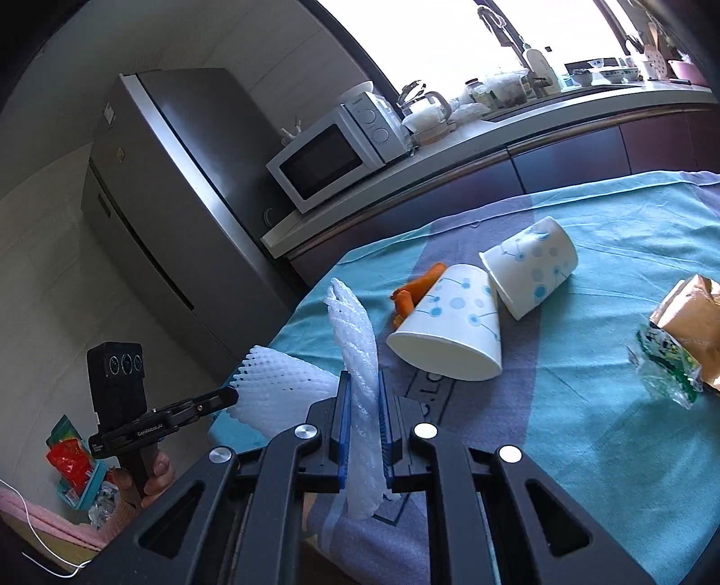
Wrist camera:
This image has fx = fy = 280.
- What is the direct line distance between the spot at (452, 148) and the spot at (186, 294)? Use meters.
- 1.106 meters.
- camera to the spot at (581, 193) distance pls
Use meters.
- 0.253 meters.
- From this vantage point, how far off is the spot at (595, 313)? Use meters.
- 0.156 meters.
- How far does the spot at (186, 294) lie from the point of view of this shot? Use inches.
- 39.4 inches.
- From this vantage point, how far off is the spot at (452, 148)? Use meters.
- 0.530 meters.
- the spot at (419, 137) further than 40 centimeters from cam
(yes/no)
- Yes.
